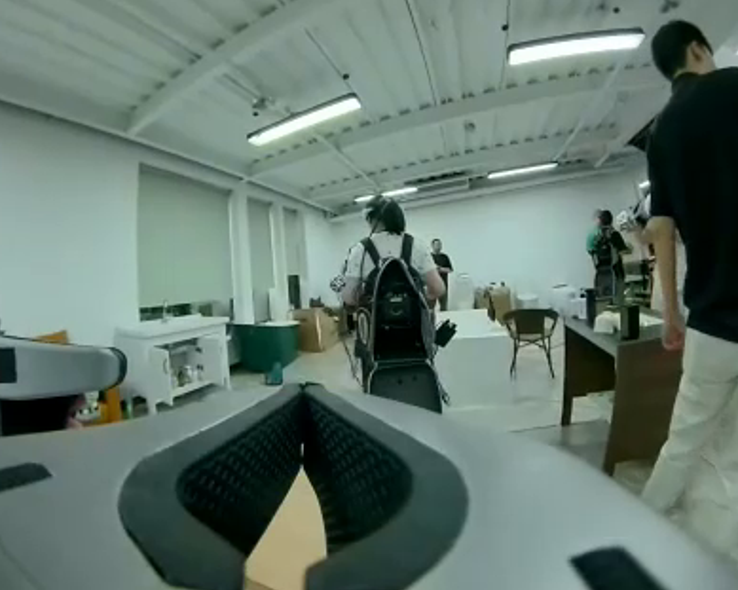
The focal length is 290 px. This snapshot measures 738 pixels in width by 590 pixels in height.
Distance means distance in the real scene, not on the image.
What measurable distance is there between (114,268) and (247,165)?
226.6cm

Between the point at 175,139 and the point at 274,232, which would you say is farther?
the point at 274,232

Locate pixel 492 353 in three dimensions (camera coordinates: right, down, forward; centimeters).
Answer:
(95.2, 46.5, 223.0)

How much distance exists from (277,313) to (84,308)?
9.536ft

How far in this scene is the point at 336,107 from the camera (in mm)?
1986

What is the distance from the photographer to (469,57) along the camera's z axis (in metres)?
1.979

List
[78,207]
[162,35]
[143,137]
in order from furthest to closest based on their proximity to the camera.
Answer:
1. [143,137]
2. [78,207]
3. [162,35]

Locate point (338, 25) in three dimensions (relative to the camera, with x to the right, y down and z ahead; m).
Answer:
(-0.120, -1.843, 1.440)

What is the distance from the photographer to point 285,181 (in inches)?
166.27

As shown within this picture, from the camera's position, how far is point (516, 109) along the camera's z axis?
295.6 centimetres

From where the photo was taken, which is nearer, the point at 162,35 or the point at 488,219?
the point at 162,35

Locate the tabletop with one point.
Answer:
(279, 560)

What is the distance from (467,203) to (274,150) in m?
3.649

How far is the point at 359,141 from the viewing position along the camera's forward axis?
3037 millimetres

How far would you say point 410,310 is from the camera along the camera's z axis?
1.280m

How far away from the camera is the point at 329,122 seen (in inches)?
109.63

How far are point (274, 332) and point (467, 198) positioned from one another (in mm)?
4170

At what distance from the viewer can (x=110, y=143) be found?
1.744m
